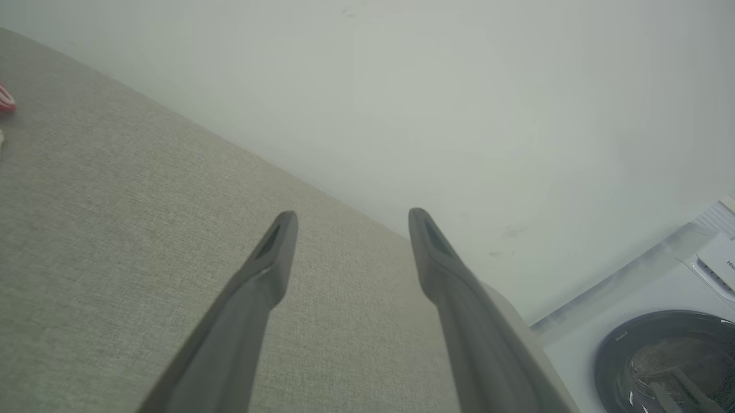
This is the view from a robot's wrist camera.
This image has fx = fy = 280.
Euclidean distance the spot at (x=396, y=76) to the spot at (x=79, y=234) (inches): 21.3
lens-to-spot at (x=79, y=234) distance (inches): 7.5
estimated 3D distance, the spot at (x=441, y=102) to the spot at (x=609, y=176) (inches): 23.9
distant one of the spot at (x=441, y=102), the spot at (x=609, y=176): spot at (x=609, y=176)
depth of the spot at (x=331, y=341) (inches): 10.1
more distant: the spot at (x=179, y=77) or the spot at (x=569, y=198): spot at (x=569, y=198)
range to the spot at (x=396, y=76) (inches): 22.6
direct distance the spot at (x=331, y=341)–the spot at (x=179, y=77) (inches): 21.4
